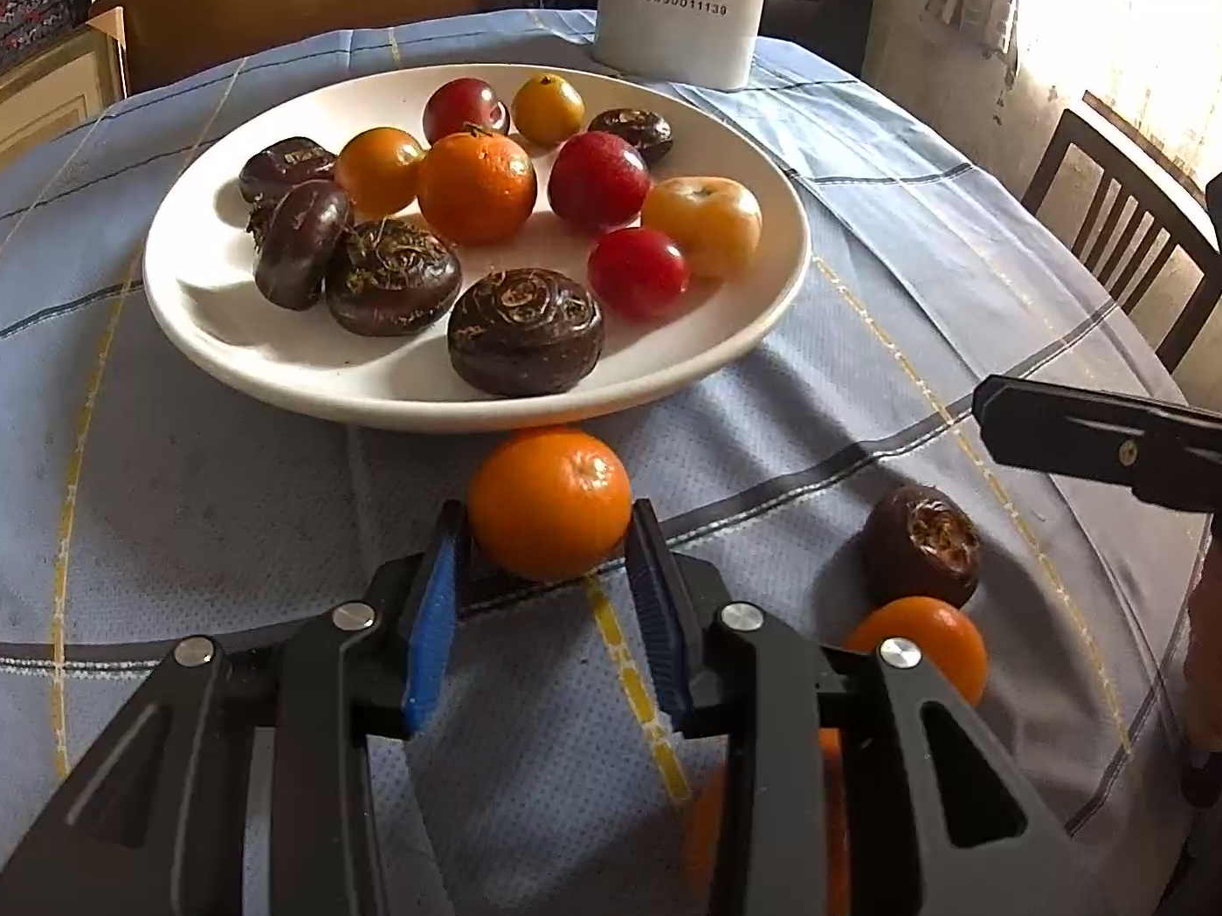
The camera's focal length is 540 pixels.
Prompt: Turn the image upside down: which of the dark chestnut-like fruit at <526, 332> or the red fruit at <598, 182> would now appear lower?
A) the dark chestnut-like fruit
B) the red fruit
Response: B) the red fruit

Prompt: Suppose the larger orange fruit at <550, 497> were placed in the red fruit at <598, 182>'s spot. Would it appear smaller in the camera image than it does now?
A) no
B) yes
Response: B) yes

